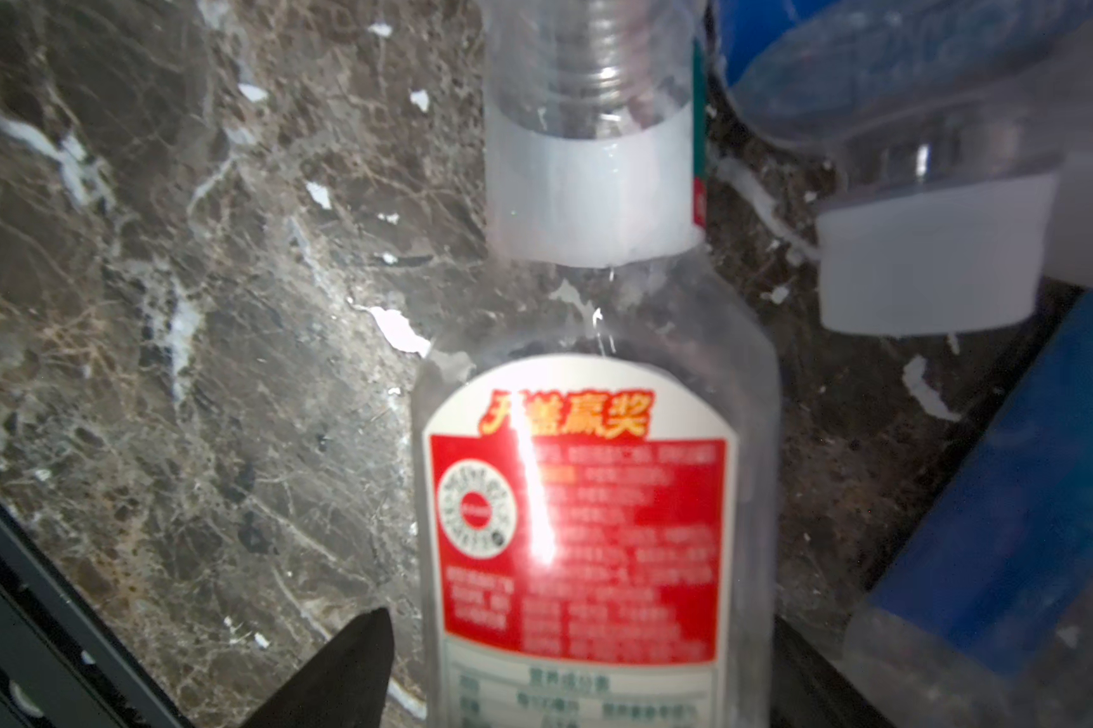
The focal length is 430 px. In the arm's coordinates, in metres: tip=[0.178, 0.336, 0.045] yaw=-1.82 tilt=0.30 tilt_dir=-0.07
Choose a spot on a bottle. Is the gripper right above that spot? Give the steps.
Bottle: at (1043, 186)
Where the gripper would land: (563, 557)
Error right in the image ~ 0.070 m
Error up in the image ~ 0.083 m
Image right, in the arm's axes = (cos(yaw), sin(yaw)) = (cos(-1.82), sin(-1.82)) = (-0.247, -0.969)
Image up, in the arm's axes = (-sin(yaw), cos(yaw)) = (0.969, -0.247)
Move = error right * image right + error up * image up = 0.070 * (-0.247, -0.969) + 0.083 * (0.969, -0.247) = (0.063, -0.088) m
Goal = tip + move = (0.178, 0.336) + (0.063, -0.088) = (0.241, 0.248) m
Length of the move = sqrt(0.063**2 + (-0.088)**2) = 0.108 m
Lined up (within 0.02 m)? 0.108 >= 0.02, so no
